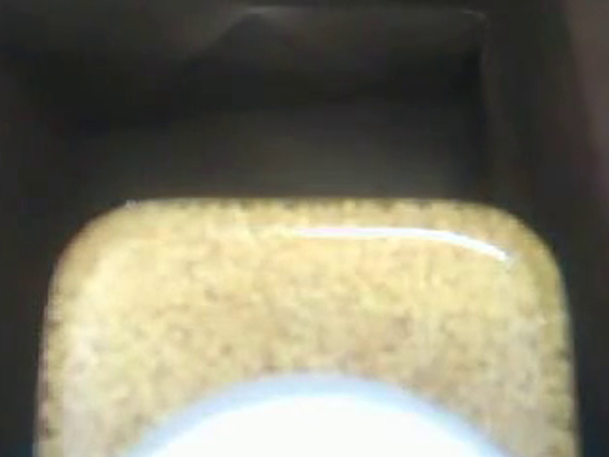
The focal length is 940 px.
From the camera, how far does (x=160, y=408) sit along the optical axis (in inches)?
3.36

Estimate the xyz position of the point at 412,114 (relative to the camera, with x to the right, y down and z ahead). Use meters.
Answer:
(0.031, -0.033, 0.271)

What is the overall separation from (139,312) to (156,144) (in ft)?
0.626

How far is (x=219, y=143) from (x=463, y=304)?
0.193 m

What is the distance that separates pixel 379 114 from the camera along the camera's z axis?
0.272m

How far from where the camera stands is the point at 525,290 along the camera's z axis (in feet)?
0.288

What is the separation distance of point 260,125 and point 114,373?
193 millimetres

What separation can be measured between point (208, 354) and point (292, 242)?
0.013 metres

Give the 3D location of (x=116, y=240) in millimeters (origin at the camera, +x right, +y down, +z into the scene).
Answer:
(-18, 1, 89)

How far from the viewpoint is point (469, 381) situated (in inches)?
3.39

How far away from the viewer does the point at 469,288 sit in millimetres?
88

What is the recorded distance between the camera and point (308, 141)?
27.3cm

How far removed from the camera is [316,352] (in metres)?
0.087

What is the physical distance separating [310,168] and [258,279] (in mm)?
186

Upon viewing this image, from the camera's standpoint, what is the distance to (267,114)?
0.273 m

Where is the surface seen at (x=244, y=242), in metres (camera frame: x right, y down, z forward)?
(-0.006, 0.001, 0.089)

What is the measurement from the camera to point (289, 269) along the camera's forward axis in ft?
0.289
